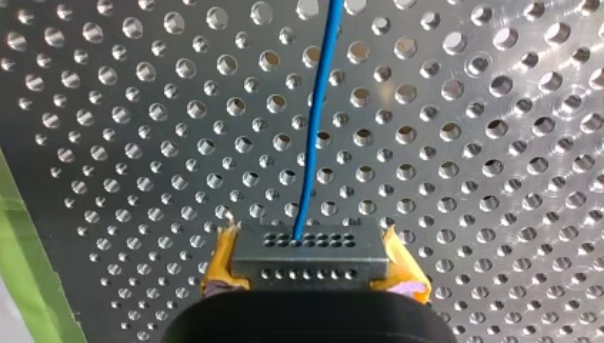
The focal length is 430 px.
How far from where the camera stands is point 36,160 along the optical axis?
23.9cm

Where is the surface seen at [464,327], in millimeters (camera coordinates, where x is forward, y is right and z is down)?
(259, 99, 95)

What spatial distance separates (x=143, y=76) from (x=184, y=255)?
110mm

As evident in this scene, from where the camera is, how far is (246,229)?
5.02 inches

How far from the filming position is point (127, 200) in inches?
9.62

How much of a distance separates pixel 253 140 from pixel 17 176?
141 mm

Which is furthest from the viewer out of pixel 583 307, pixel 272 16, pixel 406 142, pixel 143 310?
pixel 143 310

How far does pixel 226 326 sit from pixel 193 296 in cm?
21.5

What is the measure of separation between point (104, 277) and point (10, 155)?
9.3cm

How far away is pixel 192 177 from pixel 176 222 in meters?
0.033

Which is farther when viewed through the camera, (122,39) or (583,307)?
(583,307)

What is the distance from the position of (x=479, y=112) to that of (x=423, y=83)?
0.096 ft

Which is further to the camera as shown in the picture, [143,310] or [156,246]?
[143,310]

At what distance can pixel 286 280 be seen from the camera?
4.57 inches

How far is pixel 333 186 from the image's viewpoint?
0.733ft

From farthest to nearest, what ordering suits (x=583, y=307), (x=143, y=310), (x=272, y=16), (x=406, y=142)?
(x=143, y=310), (x=583, y=307), (x=406, y=142), (x=272, y=16)

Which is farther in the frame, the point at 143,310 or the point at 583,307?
the point at 143,310

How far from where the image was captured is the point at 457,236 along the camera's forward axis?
229mm

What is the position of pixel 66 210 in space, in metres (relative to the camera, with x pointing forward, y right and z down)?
(0.253, -0.138, 0.023)

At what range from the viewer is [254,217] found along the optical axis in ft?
0.786

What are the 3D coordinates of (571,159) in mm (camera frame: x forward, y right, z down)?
(201, 126, -6)

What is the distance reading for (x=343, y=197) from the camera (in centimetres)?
22.6

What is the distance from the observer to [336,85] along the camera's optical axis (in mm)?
198
